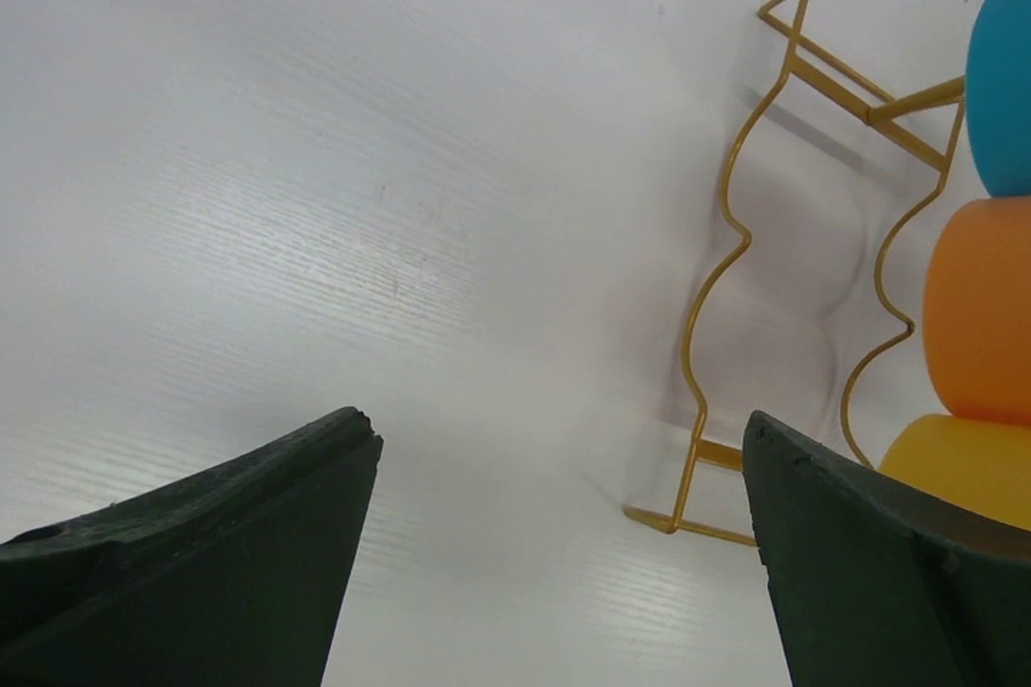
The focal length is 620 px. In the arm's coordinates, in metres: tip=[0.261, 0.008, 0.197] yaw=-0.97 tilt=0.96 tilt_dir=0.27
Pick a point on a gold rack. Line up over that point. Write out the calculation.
Gold rack: pixel (877, 115)
Spot straight below the gripper: (420, 380)
Error right in the image ≈ 0.311 m
Error up in the image ≈ 0.181 m
Image right, in the arm's axes = (cos(yaw), sin(yaw)) = (cos(-0.97), sin(-0.97)) = (0.565, -0.825)
Image up, in the arm's axes = (-sin(yaw), cos(yaw)) = (0.825, 0.565)
Move = error right × image right + error up × image up = 0.311 × (0.565, -0.825) + 0.181 × (0.825, 0.565) = (0.325, -0.154) m
Goal = tip + move = (0.261, 0.008) + (0.325, -0.154) = (0.586, -0.146) m
Distance to move = √(0.325² + (-0.154)²) = 0.360 m
Lined up to begin with (within 0.02 m)? 0.360 ≥ 0.02, so no
